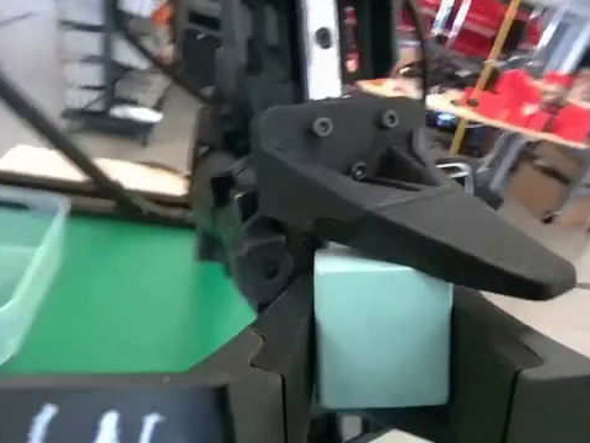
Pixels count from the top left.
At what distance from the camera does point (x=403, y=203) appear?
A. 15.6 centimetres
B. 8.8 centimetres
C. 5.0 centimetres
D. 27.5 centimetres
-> B. 8.8 centimetres
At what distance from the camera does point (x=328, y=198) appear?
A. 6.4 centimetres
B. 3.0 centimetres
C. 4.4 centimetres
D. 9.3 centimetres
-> D. 9.3 centimetres
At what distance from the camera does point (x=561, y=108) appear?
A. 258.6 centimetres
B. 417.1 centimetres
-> A. 258.6 centimetres
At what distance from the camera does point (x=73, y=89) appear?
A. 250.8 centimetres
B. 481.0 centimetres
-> A. 250.8 centimetres
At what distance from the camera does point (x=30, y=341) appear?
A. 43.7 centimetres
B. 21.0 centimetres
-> A. 43.7 centimetres
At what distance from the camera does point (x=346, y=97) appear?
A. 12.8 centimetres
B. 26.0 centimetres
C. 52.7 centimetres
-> A. 12.8 centimetres
